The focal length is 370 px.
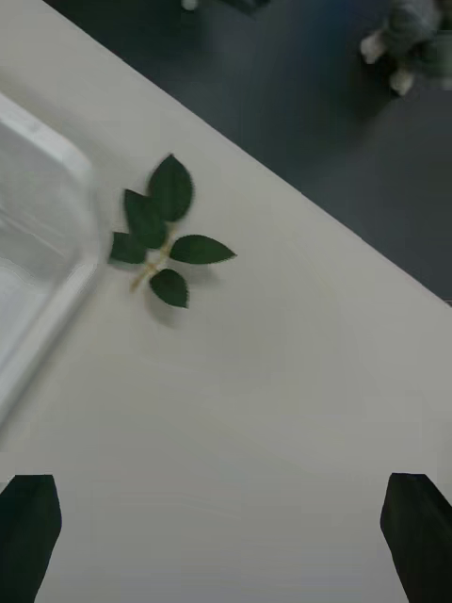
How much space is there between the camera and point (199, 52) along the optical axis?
4.285 ft

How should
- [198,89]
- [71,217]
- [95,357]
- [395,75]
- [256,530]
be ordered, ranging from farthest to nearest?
[395,75] → [198,89] → [256,530] → [95,357] → [71,217]

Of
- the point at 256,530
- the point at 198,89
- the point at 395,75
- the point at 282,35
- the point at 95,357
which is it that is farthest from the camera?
the point at 395,75

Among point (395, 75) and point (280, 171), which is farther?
point (395, 75)

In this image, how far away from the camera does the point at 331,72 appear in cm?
159.4

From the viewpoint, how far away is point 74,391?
0.962 ft

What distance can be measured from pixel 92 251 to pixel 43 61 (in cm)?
19.6

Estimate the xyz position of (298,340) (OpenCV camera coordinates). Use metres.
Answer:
(0.079, 0.041, 0.393)

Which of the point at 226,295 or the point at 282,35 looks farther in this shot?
the point at 282,35

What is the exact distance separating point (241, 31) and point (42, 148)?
155.1cm

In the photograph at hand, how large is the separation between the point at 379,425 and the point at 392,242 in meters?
1.37

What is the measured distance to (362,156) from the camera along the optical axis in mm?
1594

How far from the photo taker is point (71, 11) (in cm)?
112.6

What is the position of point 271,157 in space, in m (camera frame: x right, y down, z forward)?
(0.178, -0.539, 1.379)

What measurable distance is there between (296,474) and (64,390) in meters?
0.23

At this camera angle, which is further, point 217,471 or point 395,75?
point 395,75

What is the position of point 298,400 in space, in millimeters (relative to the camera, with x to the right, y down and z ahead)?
(77, 103, 382)

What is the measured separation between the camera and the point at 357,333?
16.98 inches

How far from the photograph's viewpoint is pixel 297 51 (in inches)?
59.75

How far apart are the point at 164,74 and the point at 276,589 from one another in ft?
4.56

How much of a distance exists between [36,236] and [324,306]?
29.6 centimetres

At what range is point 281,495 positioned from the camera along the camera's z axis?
35.6cm

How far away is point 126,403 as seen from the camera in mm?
309
